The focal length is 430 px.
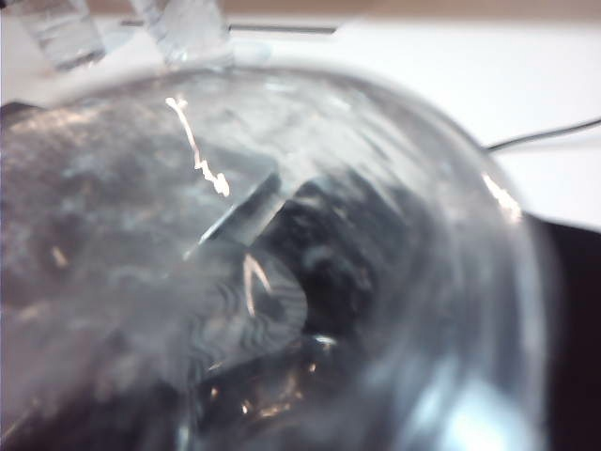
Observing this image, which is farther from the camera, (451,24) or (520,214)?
(451,24)

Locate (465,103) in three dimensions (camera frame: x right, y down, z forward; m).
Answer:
(0.107, -0.081, 0.289)

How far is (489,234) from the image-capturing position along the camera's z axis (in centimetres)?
20.2

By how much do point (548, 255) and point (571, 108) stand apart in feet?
0.42

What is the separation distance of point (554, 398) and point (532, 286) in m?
0.05

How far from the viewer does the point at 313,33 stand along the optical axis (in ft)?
1.46

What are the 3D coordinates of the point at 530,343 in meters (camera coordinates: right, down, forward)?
(0.083, 0.044, 0.158)

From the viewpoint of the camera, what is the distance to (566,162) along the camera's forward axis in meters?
0.23

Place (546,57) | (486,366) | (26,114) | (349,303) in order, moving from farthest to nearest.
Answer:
(26,114), (546,57), (349,303), (486,366)

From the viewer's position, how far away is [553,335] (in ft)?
0.51

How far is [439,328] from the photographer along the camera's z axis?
0.558 ft

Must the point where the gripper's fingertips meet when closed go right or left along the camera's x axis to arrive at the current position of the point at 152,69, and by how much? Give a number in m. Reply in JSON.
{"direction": "left", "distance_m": 0.154}

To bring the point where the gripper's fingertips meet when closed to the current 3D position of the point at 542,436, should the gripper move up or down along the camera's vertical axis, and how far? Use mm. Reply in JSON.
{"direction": "down", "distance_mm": 29}

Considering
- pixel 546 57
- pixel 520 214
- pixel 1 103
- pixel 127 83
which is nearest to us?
pixel 520 214

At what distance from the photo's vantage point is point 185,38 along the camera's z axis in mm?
358

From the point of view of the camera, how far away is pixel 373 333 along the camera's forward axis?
0.17 meters

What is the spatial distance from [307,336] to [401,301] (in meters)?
0.04

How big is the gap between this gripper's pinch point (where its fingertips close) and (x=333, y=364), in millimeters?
77

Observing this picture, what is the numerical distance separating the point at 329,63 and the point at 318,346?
0.28m

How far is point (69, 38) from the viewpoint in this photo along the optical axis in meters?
0.49

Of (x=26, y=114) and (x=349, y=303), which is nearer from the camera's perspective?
(x=349, y=303)

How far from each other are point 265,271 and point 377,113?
0.15 m

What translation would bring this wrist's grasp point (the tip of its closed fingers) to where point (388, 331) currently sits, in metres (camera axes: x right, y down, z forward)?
(0.042, 0.006, 0.077)

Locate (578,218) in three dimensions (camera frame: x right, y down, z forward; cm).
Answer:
(12.6, -0.3, 19.8)

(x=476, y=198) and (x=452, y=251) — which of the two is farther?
(x=476, y=198)

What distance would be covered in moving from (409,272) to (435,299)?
1.7 centimetres

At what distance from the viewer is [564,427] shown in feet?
0.43
